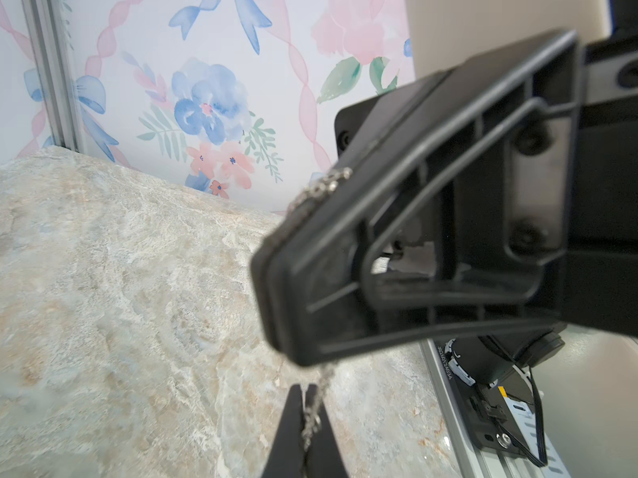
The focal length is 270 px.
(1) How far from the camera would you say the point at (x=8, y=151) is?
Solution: Somewhere near 430 millimeters.
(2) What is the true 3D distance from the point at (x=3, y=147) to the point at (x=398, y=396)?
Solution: I get 710 millimeters.
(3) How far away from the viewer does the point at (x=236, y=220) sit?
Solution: I'd say 487 millimeters.
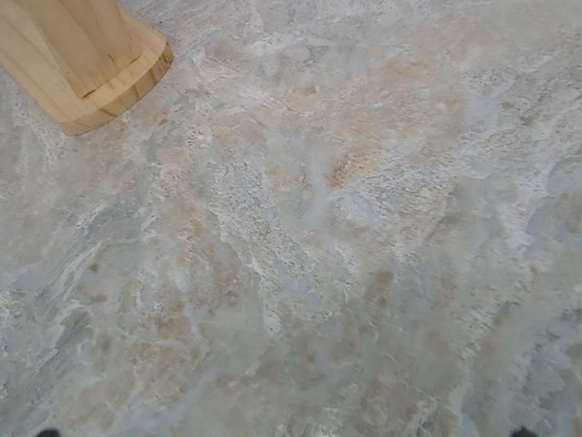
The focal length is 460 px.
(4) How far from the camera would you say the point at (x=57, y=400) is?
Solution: Somewhere near 214 millimeters.
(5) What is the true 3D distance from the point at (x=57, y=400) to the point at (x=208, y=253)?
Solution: I get 91 millimeters.
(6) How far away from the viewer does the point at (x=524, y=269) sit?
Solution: I'd say 210 millimeters.
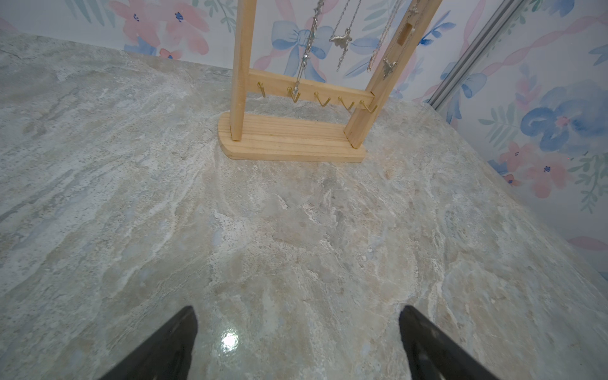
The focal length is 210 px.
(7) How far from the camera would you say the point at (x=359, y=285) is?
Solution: Somewhere near 241 millimeters.
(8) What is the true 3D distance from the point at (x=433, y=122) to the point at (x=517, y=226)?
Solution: I get 316 millimeters.
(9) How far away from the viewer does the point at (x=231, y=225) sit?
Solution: I'd say 237 millimeters.
